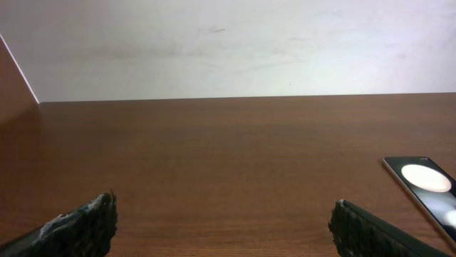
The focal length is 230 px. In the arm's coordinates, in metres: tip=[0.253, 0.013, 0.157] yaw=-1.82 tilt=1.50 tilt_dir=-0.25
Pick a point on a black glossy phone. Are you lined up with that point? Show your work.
Black glossy phone: at (426, 182)
Spot straight below the gripper: below the picture
Error right in the picture ≈ 0.272 m
Error up in the picture ≈ 0.177 m
Picture right, in the arm's axes = (cos(yaw), sin(yaw)) = (cos(-1.82), sin(-1.82)) = (-0.247, -0.969)
Picture up, in the arm's axes = (-sin(yaw), cos(yaw)) = (0.969, -0.247)
Move = error right * picture right + error up * picture up = 0.272 * (-0.247, -0.969) + 0.177 * (0.969, -0.247) = (0.104, -0.307) m
New position = tip + move = (0.253, 0.013) + (0.104, -0.307) = (0.357, -0.294) m
Length of the move = sqrt(0.104^2 + (-0.307)^2) = 0.324 m
Lined up (within 0.02 m)? 0.324 >= 0.02, so no
